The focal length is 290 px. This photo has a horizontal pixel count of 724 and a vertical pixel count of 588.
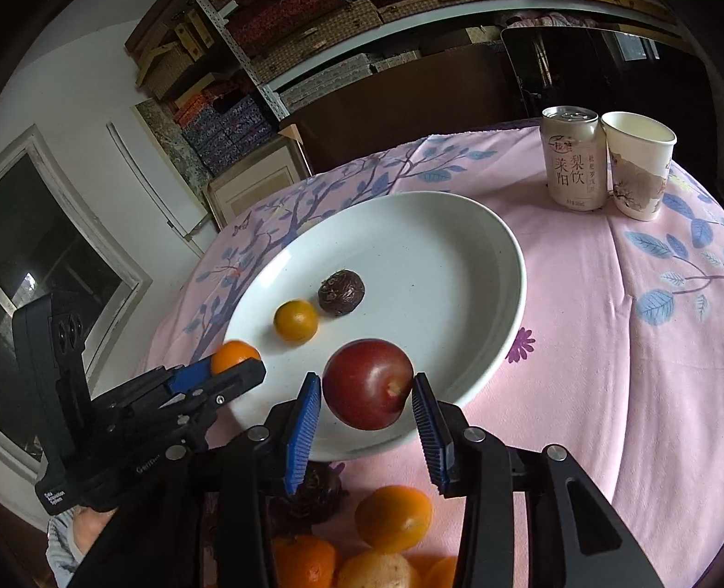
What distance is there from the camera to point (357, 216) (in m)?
0.302

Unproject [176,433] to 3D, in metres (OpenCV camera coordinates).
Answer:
(-0.082, 0.059, 0.094)

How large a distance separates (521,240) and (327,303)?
0.172 m

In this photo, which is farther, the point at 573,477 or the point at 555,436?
the point at 555,436

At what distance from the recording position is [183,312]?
0.415 metres

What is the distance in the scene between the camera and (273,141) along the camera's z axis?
1.037m

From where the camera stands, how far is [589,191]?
7.07 inches

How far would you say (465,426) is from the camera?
0.078 meters

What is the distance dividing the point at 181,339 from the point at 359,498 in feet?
1.170

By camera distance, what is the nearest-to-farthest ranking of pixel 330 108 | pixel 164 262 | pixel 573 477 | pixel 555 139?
pixel 573 477 < pixel 555 139 < pixel 330 108 < pixel 164 262

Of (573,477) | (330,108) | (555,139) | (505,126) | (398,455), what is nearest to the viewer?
(573,477)

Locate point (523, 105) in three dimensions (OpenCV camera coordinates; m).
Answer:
(0.543, -0.656, 0.698)

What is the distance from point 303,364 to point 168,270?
52.61 inches

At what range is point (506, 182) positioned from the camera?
272 millimetres

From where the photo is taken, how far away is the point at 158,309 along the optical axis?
1105mm

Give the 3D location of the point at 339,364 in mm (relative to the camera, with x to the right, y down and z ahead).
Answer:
(-9, 29, 116)

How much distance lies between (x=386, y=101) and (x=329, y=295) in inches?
37.60

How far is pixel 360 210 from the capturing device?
301mm

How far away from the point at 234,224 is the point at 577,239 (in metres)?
0.669

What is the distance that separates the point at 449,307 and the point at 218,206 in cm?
146.2

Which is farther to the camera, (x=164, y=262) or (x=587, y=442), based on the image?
(x=164, y=262)

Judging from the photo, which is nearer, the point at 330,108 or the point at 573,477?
the point at 573,477

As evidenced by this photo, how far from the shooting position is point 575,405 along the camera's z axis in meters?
0.114
